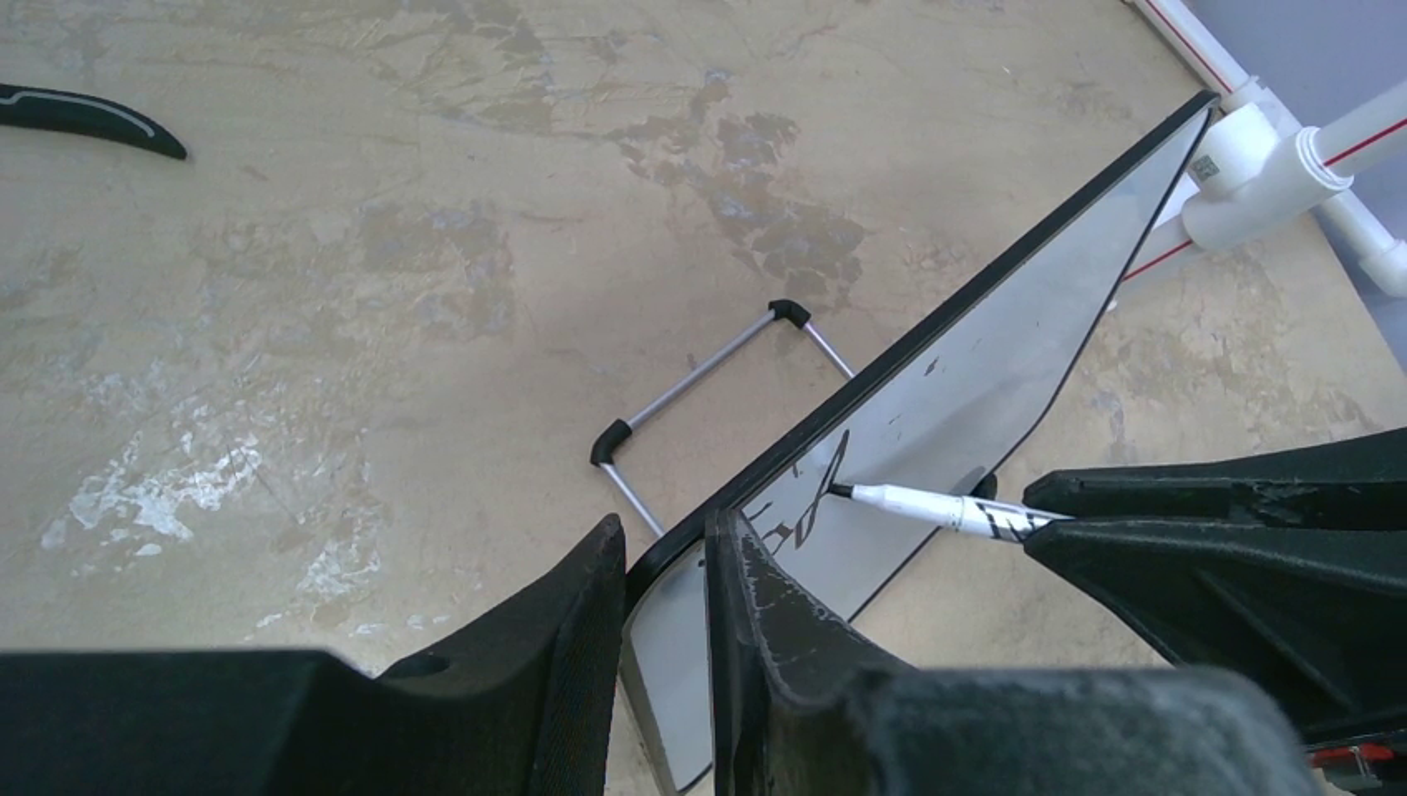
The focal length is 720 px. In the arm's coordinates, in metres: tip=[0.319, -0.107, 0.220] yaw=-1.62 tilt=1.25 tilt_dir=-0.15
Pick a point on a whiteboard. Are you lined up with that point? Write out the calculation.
Whiteboard: at (1009, 315)
Spot straight below the gripper: (674, 522)
Gap right in the picture ~ 0.114 m
Gap up in the picture ~ 0.079 m
Picture right, in the arm's axes = (cos(yaw), sin(yaw)) = (cos(-1.62), sin(-1.62)) = (-0.049, -0.999)
Picture up, in the arm's axes = (-sin(yaw), cos(yaw)) = (0.999, -0.049)
Move = gap right * picture right + gap up * picture up = 0.114 * (-0.049, -0.999) + 0.079 * (0.999, -0.049) = (0.073, -0.118) m
New position = tip + move = (0.319, -0.107) + (0.073, -0.118) = (0.392, -0.225) m
Distance to move = sqrt(0.073**2 + (-0.118)**2) = 0.139 m
Lined up (within 0.02 m)? 0.139 >= 0.02, so no
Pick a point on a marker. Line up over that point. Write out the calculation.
Marker: at (984, 518)
Spot straight below the gripper: (674, 522)
Gap right in the picture ~ 0.087 m
Gap up in the picture ~ 0.009 m
Picture right, in the arm's axes = (cos(yaw), sin(yaw)) = (cos(-1.62), sin(-1.62)) = (-0.049, -0.999)
Picture up, in the arm's axes = (-sin(yaw), cos(yaw)) = (0.999, -0.049)
Move = gap right * picture right + gap up * picture up = 0.087 * (-0.049, -0.999) + 0.009 * (0.999, -0.049) = (0.005, -0.087) m
New position = tip + move = (0.319, -0.107) + (0.005, -0.087) = (0.324, -0.194) m
Distance to move = sqrt(0.005**2 + (-0.087)**2) = 0.087 m
Already lined up (within 0.02 m)? 0.087 >= 0.02, so no
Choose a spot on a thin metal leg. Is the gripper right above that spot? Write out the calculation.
Thin metal leg: at (613, 473)
Spot straight below the gripper: (674, 522)
Gap right in the picture ~ 0.019 m (measured in the arm's xy plane; from this camera angle, the point appears left of the landing spot)
Gap up in the picture ~ 0.069 m
Picture right, in the arm's axes = (cos(yaw), sin(yaw)) = (cos(-1.62), sin(-1.62)) = (-0.049, -0.999)
Picture up, in the arm's axes = (-sin(yaw), cos(yaw)) = (0.999, -0.049)
Move = gap right * picture right + gap up * picture up = 0.019 * (-0.049, -0.999) + 0.069 * (0.999, -0.049) = (0.068, -0.022) m
New position = tip + move = (0.319, -0.107) + (0.068, -0.022) = (0.387, -0.129) m
Distance to move = sqrt(0.068**2 + (-0.022)**2) = 0.071 m
Lined up (within 0.02 m)? 0.071 >= 0.02, so no
